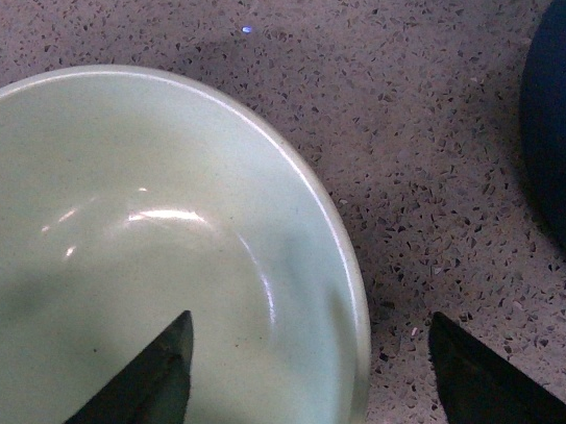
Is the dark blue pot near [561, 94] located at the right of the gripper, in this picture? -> Yes.
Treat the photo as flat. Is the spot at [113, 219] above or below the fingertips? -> In the photo, the spot at [113, 219] is above the fingertips.
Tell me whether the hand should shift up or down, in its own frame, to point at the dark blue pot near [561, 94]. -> For pointing at the dark blue pot near [561, 94], the required vertical shift in the gripper's frame is up.
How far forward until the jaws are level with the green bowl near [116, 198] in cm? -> 4.6 cm along the approach axis.
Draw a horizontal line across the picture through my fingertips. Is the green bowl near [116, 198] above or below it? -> The green bowl near [116, 198] appears above the fingertips in the picture.
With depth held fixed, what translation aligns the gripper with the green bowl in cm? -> 5.8 cm to the left and 1.1 cm up, roughly.
